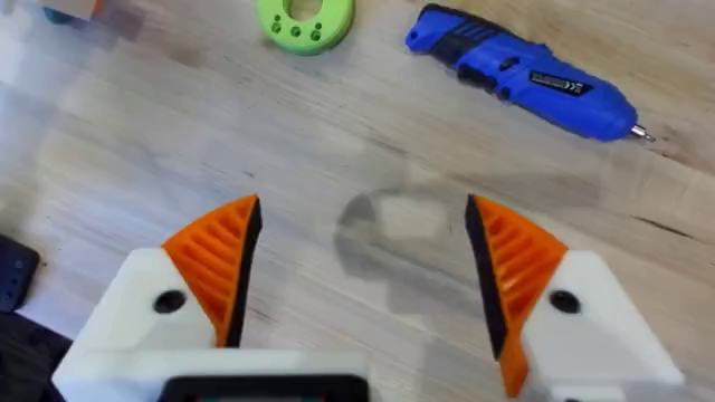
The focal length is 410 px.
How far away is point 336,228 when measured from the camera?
0.400 metres

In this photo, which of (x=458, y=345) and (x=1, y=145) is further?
(x=1, y=145)

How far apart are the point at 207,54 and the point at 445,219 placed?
0.286 m

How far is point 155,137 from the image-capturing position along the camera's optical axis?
1.370 ft

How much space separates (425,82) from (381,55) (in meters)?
0.049

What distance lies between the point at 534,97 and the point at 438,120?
0.085 m

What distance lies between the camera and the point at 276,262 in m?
0.408

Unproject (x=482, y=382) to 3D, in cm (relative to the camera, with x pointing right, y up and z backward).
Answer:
(11.4, -17.9, -39.0)

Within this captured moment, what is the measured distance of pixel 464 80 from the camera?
370 millimetres

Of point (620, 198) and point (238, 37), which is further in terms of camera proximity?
point (238, 37)

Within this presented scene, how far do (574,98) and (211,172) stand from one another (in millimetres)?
339

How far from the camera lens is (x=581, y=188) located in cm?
37.4

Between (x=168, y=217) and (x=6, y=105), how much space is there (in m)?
0.216

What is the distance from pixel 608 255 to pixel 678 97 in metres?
0.153

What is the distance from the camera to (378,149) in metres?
0.393

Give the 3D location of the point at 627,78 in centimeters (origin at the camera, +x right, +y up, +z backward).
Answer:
(23.8, 10.5, -36.6)

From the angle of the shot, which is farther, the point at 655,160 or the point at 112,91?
the point at 112,91

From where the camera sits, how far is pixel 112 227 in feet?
1.400

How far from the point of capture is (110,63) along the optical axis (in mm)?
420

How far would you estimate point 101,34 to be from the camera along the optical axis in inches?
16.54

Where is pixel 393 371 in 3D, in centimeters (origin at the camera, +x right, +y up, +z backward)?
(3.1, -17.3, -39.9)
